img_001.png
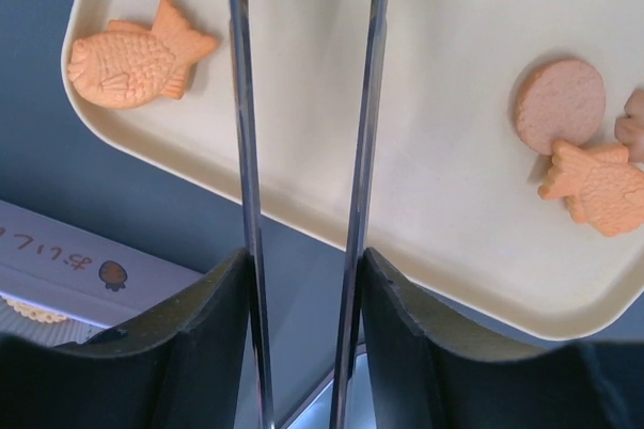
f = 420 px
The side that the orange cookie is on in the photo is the right.
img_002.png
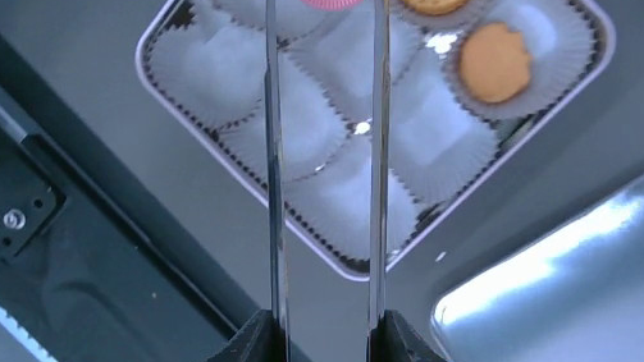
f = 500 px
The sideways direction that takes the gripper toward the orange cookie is right.
